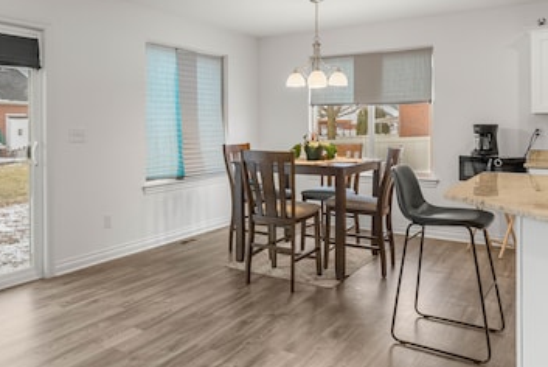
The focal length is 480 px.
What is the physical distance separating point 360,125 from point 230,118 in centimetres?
165

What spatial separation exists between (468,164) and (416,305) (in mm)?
2296

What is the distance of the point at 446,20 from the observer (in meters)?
5.47

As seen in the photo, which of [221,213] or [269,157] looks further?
[221,213]

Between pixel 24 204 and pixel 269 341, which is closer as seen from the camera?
pixel 269 341

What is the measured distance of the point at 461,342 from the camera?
3004 millimetres

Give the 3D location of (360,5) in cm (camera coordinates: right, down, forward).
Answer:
(89, -185, 496)

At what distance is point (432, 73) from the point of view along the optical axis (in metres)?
5.63

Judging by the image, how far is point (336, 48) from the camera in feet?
19.9

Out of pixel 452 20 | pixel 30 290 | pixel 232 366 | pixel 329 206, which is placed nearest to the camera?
pixel 232 366

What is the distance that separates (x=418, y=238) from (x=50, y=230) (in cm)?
393

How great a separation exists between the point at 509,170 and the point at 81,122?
4.16 meters

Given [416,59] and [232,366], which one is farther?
[416,59]

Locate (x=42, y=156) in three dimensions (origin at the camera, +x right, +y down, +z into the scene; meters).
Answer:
(-1.92, -0.22, 3.77)

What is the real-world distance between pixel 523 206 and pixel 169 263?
306 cm

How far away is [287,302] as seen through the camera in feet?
11.6

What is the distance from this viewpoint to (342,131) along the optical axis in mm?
6355

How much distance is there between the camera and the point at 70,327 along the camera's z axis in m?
2.95

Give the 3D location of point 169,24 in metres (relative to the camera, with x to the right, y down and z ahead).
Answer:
(-1.15, -1.75, 5.04)

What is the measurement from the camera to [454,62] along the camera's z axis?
5.48 metres

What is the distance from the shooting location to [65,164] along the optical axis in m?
3.95

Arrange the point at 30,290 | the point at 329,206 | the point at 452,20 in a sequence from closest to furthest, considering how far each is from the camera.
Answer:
the point at 30,290
the point at 329,206
the point at 452,20

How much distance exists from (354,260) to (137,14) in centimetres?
320
